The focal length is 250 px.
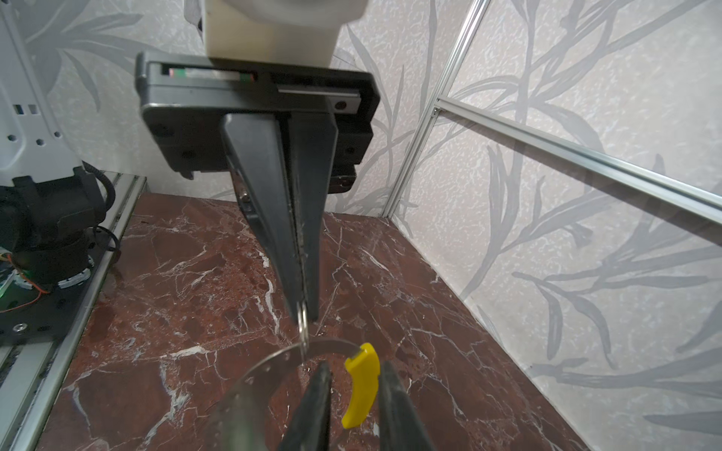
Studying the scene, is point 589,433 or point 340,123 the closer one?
point 340,123

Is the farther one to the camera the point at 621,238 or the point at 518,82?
the point at 518,82

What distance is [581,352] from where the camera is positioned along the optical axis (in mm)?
481

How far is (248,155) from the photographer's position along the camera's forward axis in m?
0.097

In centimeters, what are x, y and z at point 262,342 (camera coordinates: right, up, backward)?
(-13.3, -16.2, -38.1)

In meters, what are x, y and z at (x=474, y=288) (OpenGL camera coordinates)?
(0.325, -0.150, -0.670)

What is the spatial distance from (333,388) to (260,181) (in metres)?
0.351

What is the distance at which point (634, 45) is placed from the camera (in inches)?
17.59

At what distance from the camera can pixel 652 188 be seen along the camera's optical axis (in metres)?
0.396

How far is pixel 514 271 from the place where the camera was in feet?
1.933

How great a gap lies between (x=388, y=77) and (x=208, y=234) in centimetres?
60.3

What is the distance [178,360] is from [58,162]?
252 mm

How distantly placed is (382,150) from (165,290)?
0.670m

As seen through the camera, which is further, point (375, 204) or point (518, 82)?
point (375, 204)

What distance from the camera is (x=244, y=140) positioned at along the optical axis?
0.097 metres

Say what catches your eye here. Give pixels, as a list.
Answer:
- small steel split ring [303,328]
- thin grey perforated hoop [258,377]

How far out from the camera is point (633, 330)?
1.407 ft

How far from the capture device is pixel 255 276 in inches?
18.91
